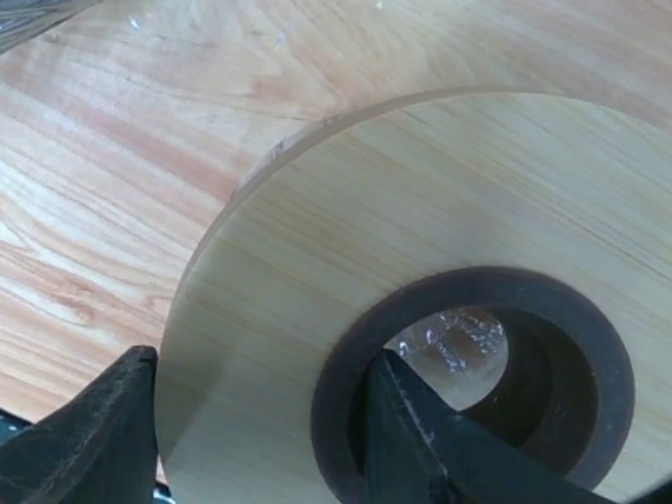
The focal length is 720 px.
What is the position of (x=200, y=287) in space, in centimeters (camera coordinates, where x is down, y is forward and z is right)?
(0.7, 12.9, -2.5)

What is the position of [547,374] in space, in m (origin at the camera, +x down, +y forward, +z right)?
(0.026, 0.153, 0.043)

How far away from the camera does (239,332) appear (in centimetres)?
13.3

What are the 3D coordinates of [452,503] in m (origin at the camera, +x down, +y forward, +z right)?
(0.025, 0.072, 0.011)

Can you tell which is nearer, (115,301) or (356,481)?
(356,481)

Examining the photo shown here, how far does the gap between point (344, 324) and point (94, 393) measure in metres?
0.05

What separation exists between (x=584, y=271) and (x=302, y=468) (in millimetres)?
66

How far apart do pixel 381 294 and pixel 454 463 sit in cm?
5.0

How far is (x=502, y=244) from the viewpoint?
0.431 feet

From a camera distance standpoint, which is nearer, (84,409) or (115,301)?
(84,409)

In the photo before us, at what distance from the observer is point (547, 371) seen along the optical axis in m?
0.15

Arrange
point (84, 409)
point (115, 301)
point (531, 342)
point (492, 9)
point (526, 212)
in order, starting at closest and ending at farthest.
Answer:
1. point (84, 409)
2. point (526, 212)
3. point (531, 342)
4. point (492, 9)
5. point (115, 301)

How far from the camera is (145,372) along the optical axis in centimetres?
12.5

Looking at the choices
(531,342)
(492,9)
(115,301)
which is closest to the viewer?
(531,342)

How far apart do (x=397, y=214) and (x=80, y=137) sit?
145 millimetres

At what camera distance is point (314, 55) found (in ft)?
0.73

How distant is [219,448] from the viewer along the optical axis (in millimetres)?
140

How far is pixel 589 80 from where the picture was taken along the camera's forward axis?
0.22 meters

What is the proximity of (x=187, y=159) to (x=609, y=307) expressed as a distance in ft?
0.47

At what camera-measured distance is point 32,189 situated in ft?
0.79

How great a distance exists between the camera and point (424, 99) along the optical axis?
12.5cm

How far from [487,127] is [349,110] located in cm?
10.8

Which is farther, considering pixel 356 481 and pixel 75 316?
pixel 75 316
